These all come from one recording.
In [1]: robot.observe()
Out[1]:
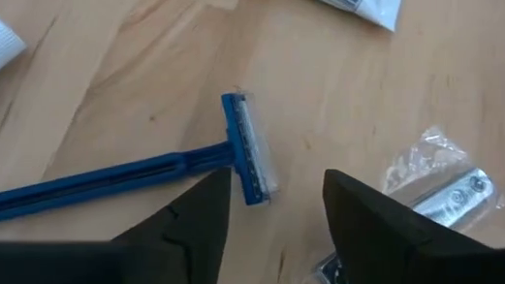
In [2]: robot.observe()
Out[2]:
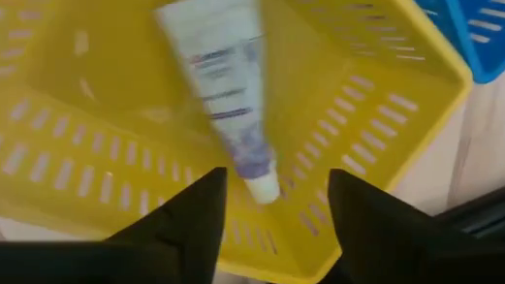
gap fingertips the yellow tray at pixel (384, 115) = 6 cm
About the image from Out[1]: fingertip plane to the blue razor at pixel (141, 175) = 1 cm
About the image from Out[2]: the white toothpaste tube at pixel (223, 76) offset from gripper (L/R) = left 2 cm
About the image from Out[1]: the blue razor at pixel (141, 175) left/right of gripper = left
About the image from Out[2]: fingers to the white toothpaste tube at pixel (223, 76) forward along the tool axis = 3 cm
